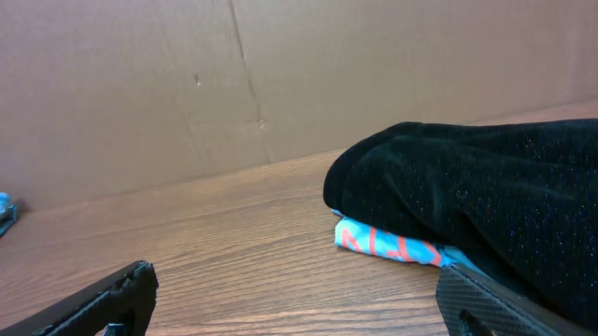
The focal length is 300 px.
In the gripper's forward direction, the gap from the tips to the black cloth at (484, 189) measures 136 mm.
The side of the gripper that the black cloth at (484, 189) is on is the right.
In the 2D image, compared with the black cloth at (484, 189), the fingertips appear lower.
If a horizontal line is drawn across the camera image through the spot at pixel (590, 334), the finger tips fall above it.
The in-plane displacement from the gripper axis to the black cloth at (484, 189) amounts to 146 mm to the right and 43 mm down.
